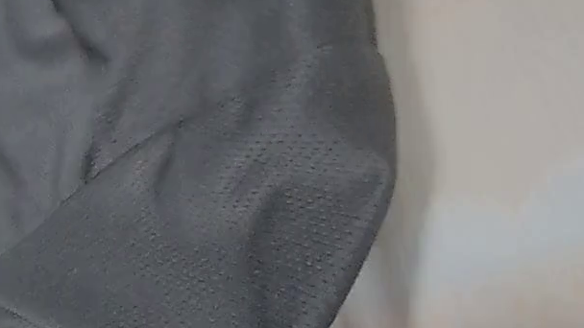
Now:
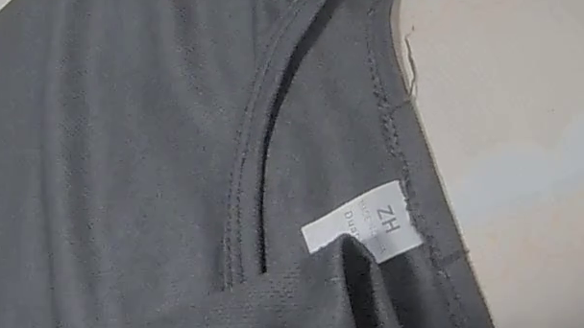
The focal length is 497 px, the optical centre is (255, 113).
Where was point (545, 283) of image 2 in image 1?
out of view
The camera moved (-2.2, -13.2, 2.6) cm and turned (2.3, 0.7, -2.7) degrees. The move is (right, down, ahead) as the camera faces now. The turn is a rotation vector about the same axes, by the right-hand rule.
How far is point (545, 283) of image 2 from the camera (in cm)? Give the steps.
In image 1: out of view, so can't triangulate
Depth ≈ 11.1 cm
